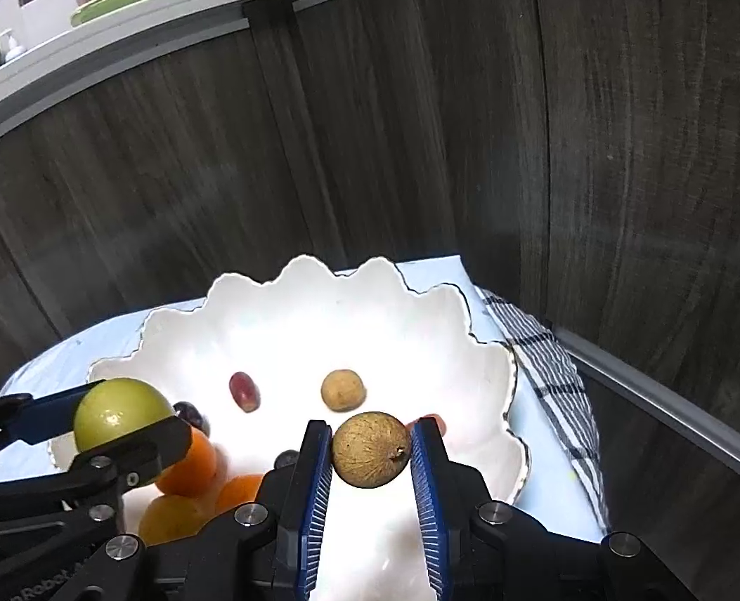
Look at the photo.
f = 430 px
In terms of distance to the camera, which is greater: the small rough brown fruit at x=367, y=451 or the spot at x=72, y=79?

spot at x=72, y=79

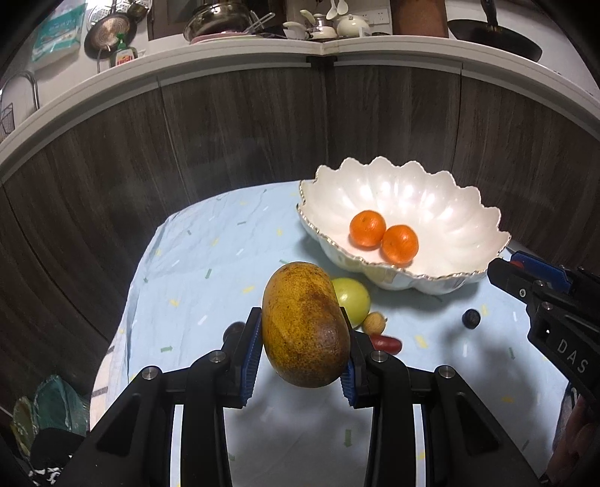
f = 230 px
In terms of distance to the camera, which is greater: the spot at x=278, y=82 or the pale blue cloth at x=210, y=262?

spot at x=278, y=82

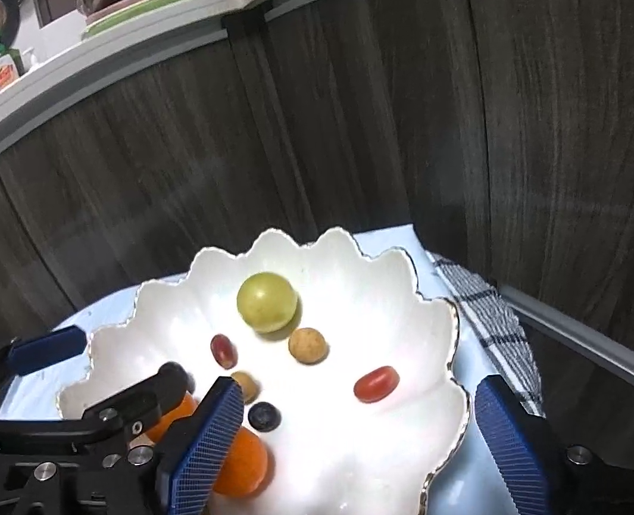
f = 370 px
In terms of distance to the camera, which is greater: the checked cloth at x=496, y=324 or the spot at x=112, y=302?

spot at x=112, y=302

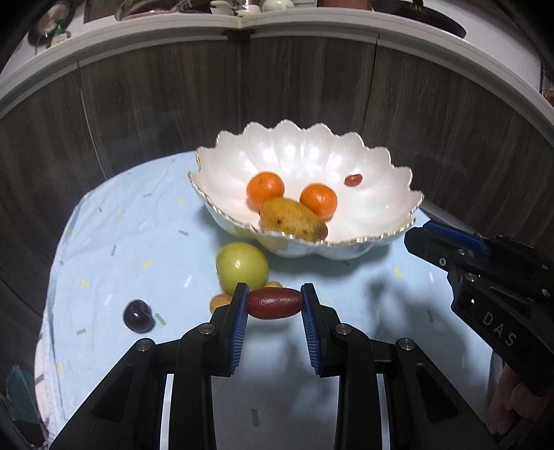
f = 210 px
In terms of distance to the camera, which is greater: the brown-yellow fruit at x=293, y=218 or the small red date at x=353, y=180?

small red date

